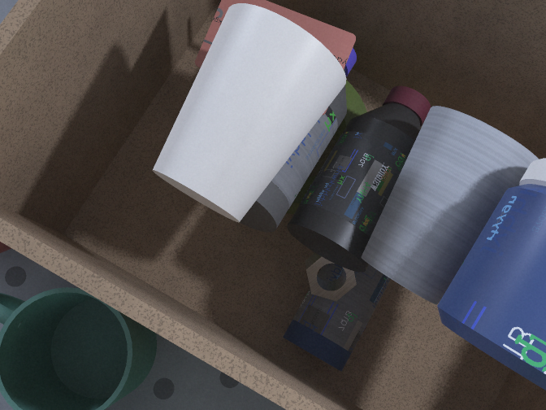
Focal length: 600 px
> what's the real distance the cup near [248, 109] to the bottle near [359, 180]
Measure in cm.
~10.6 centimetres
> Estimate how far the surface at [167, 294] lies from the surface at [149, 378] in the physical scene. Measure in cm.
Close to 6.6 centimetres.
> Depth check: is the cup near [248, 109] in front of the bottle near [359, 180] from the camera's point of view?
yep
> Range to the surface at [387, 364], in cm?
The surface at [387, 364] sits about 47.5 centimetres away.
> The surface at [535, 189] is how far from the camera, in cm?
27.4 centimetres.
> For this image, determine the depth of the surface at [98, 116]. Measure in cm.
About 42.2 centimetres from the camera.
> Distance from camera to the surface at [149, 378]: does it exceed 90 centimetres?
nope
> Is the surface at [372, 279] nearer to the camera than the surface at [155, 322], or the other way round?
Pretty sure it's the surface at [155, 322].
